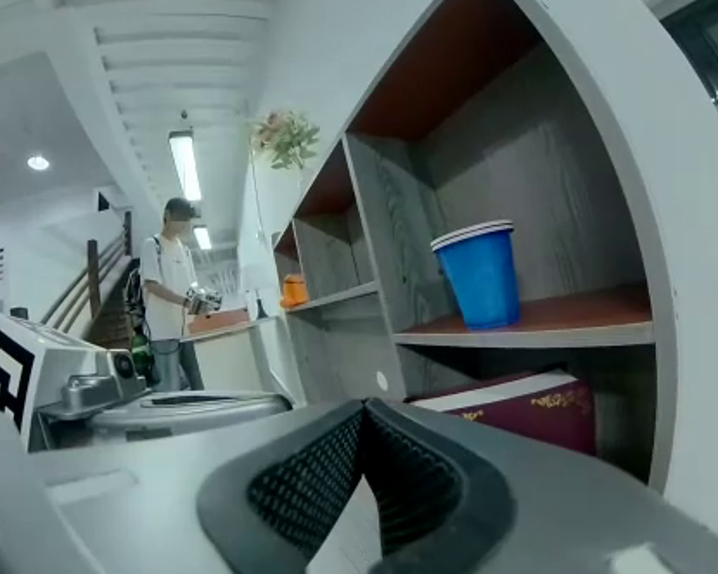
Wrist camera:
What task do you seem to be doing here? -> The gripper seems to be working near a shelf, perhaps to pick up or place something there, though the exact task isn't certain.
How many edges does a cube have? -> A cube has twelve edges.
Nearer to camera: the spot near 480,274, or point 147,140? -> the spot near 480,274
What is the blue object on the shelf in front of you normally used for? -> It looks like a paper cup, which is normally used for holding drinks.
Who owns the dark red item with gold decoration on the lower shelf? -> I can't tell who owns it from the photo.
